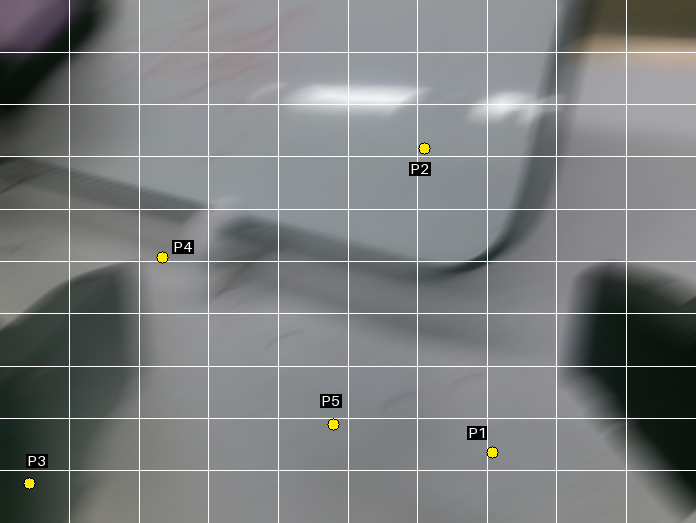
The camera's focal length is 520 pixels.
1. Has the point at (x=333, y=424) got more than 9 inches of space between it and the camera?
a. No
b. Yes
a
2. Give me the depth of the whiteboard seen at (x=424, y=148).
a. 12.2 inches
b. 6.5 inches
b
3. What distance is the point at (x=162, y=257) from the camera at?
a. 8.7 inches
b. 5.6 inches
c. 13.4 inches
a
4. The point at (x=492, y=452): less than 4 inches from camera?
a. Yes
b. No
b
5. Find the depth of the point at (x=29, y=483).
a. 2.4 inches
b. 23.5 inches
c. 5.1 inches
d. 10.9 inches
a
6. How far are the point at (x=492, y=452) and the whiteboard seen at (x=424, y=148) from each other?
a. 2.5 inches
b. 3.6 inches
b
